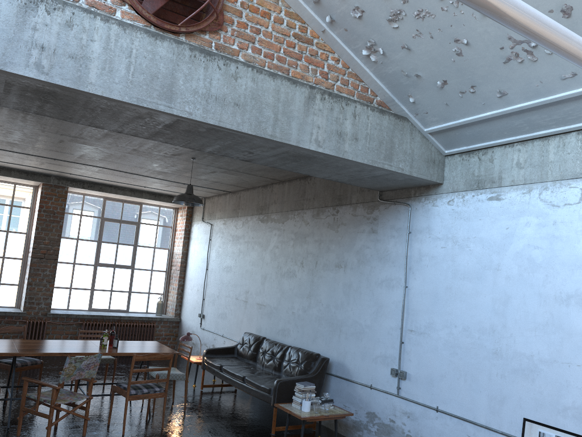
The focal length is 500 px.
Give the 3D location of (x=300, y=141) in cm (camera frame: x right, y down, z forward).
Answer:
(9, -77, 506)

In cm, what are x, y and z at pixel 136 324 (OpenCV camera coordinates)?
(-374, 256, 1216)

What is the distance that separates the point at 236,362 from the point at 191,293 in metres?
4.23

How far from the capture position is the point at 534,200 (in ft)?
16.8

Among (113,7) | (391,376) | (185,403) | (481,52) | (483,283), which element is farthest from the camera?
(185,403)

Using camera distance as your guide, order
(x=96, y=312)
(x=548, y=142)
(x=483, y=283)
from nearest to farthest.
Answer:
(x=548, y=142), (x=483, y=283), (x=96, y=312)

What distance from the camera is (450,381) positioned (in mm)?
5672

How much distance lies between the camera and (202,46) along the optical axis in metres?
4.65

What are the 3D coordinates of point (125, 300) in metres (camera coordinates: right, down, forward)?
(-4.25, 2.11, 12.96)

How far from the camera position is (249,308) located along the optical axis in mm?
9860

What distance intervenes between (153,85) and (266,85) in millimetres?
1114

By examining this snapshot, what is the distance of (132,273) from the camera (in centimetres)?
1307

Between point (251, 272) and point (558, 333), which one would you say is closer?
point (558, 333)

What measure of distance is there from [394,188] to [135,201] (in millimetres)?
8343

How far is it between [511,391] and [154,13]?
5.04m

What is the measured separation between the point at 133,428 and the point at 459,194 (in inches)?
199

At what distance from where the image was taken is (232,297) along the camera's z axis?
10572mm

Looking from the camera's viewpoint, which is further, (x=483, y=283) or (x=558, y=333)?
(x=483, y=283)

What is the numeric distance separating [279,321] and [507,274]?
455 centimetres

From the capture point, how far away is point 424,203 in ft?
21.0

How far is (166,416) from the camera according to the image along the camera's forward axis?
7.15 m

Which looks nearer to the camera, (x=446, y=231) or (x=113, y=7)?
(x=113, y=7)

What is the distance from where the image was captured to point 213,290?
37.4ft
